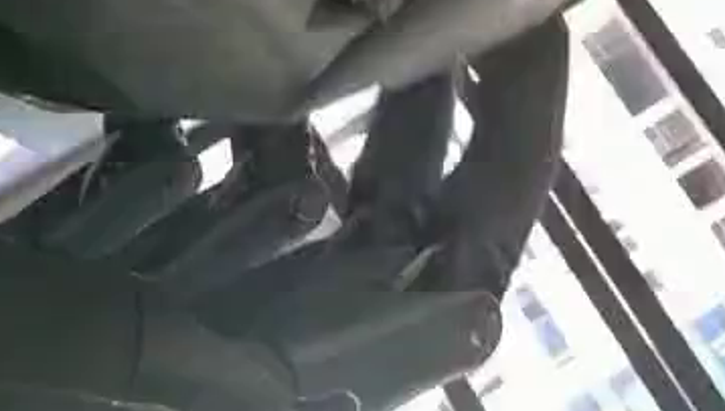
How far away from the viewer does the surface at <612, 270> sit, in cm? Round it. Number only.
263
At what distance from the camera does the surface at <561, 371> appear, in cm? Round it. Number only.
263
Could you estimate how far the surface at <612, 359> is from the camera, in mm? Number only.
2609
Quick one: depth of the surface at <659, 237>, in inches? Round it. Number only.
103
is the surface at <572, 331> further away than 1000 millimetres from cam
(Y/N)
Y
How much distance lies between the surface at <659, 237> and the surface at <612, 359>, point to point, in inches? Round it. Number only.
15
